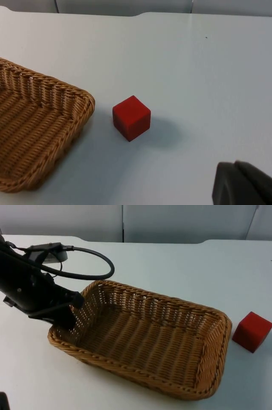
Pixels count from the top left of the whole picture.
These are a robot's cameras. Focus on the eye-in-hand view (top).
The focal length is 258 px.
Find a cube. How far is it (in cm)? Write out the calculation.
Position in the image: (131, 118)
Opposite edges: (120, 102), (142, 133)
Size in the image = √((142 - 120)² + (133 - 102)²) = 38 px
Physical size ≈ 7.0 cm
Depth = focal length × physical size / size in the image = 258 × 7.0 / 38 = 47.5 cm
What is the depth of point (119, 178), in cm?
42.3
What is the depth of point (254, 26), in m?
0.723
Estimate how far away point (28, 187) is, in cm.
36.8
